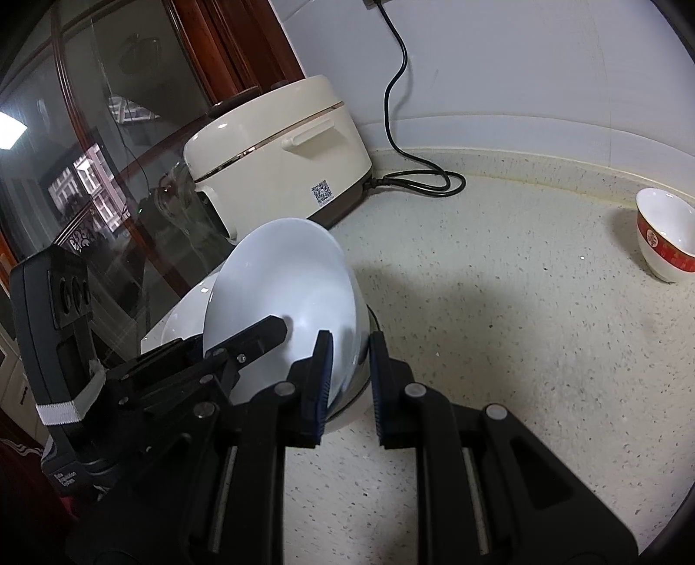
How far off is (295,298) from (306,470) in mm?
120

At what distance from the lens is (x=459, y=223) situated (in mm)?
276

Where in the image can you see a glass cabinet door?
[65,152]

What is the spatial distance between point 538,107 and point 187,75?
2.262 ft

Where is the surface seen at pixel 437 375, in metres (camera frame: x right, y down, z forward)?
(0.061, 0.070, 0.164)

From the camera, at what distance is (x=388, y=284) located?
249 mm

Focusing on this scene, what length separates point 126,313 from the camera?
0.497m

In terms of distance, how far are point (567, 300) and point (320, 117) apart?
339 mm

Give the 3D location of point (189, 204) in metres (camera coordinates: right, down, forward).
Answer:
(-0.399, -0.172, 0.574)

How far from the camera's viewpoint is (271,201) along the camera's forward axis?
1.009 ft

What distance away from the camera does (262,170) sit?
0.941ft

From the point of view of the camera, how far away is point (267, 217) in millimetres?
316

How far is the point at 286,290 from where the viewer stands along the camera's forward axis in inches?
6.58

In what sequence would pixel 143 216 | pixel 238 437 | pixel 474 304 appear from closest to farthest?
pixel 238 437, pixel 474 304, pixel 143 216

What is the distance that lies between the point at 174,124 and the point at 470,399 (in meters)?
0.687

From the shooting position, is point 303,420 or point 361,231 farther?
point 361,231

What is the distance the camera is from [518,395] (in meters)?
0.128

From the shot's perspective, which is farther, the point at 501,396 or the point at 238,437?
the point at 501,396
